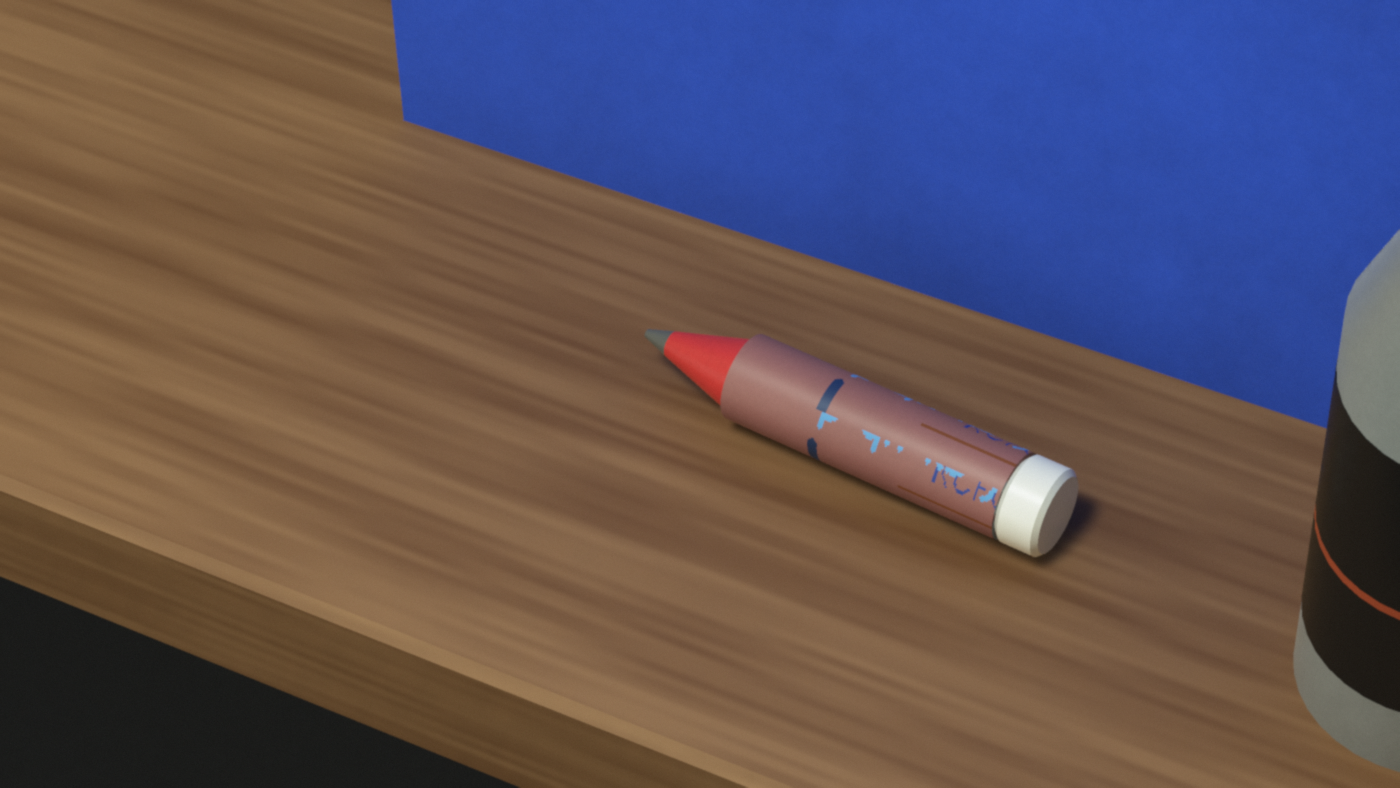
I'm checking: point (x=747, y=202) further than 100 cm from the camera?
No.

how far away is the marker near (x=880, y=436) from the camera in this shot
Tell me briefly.
64.7 cm.

Determine whether point (x=738, y=330) is positioned at a distance of less than 100 cm from the camera.
Yes.

Are the camera and point (x=373, y=262) separated by more than 110 cm?
No.

